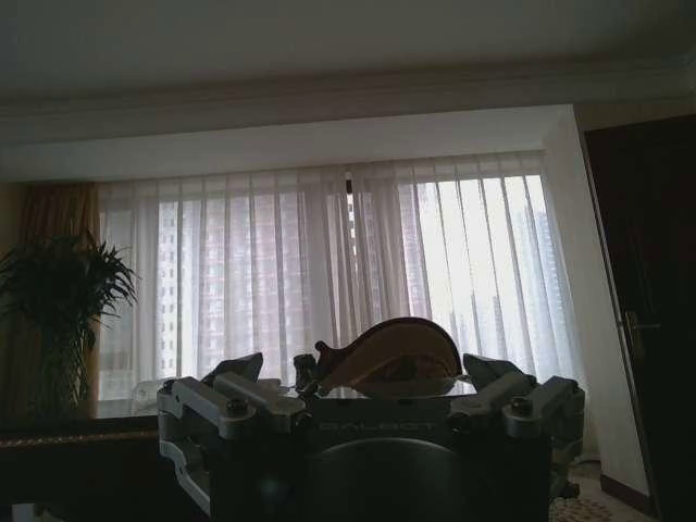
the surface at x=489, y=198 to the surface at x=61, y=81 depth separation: 1.02 m
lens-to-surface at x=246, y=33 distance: 2.07 m
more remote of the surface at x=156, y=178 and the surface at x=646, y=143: the surface at x=156, y=178
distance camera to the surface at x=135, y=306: 3.21 m
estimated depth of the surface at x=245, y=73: 2.38 m
